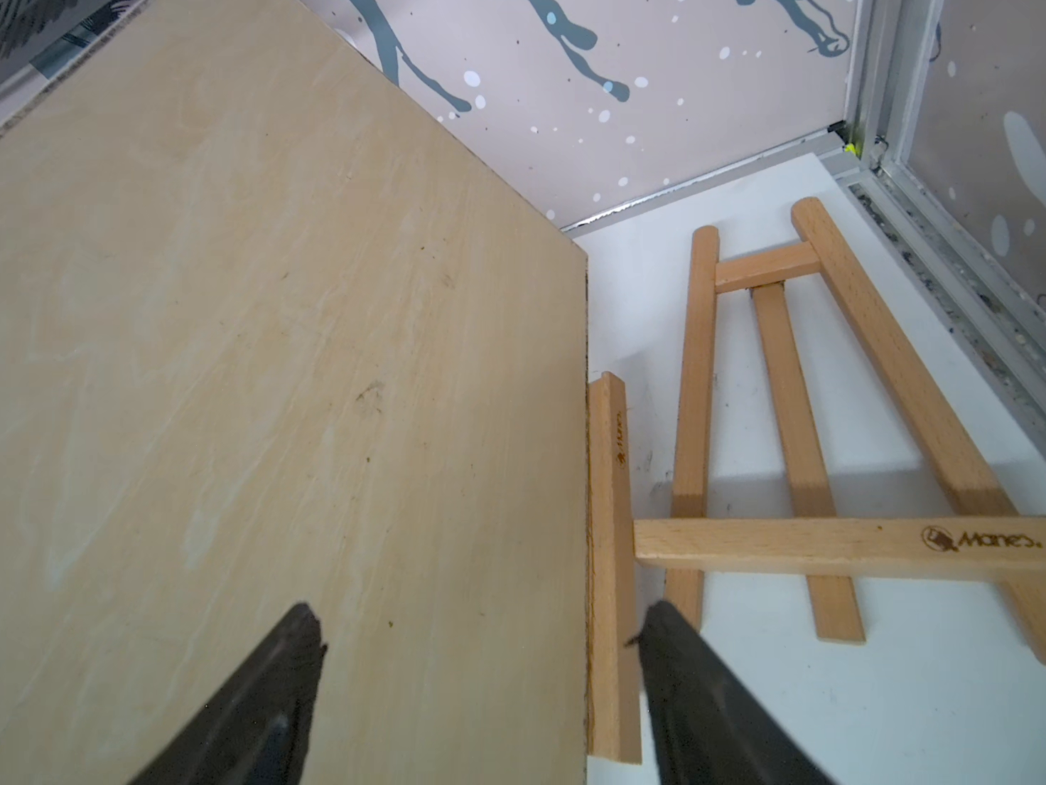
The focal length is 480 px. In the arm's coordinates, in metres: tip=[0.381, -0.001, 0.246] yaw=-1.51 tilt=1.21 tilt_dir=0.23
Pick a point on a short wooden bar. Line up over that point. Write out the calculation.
Short wooden bar: at (611, 524)
Spot straight below the gripper: (658, 734)
Gap right in the picture ≈ 0.003 m
Gap up in the picture ≈ 0.084 m
Picture right, in the arm's axes = (cos(yaw), sin(yaw)) = (cos(-1.51), sin(-1.51)) = (0.061, -0.998)
Picture up, in the arm's axes = (-sin(yaw), cos(yaw)) = (0.998, 0.061)
Move = gap right × picture right + gap up × picture up = 0.003 × (0.061, -0.998) + 0.084 × (0.998, 0.061) = (0.084, 0.002) m
New position = tip + move = (0.381, -0.001) + (0.084, 0.002) = (0.465, 0.001) m
Length of the move = √(0.084² + 0.002²) = 0.084 m
Lined up before the move (within 0.02 m)? 0.084 ≥ 0.02, so no
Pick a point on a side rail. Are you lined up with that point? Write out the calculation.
Side rail: at (984, 316)
Spot straight below the gripper: (658, 734)
Gap right in the picture ≈ 0.256 m
Gap up in the picture ≈ 0.204 m
Picture right, in the arm's axes = (cos(yaw), sin(yaw)) = (cos(-1.51), sin(-1.51)) = (0.061, -0.998)
Picture up, in the arm's axes = (-sin(yaw), cos(yaw)) = (0.998, 0.061)
Move = gap right × picture right + gap up × picture up = 0.256 × (0.061, -0.998) + 0.204 × (0.998, 0.061) = (0.219, -0.243) m
New position = tip + move = (0.381, -0.001) + (0.219, -0.243) = (0.600, -0.244) m
Length of the move = √(0.219² + (-0.243)²) = 0.327 m
Lined up (within 0.02 m)? 0.327 ≥ 0.02, so no
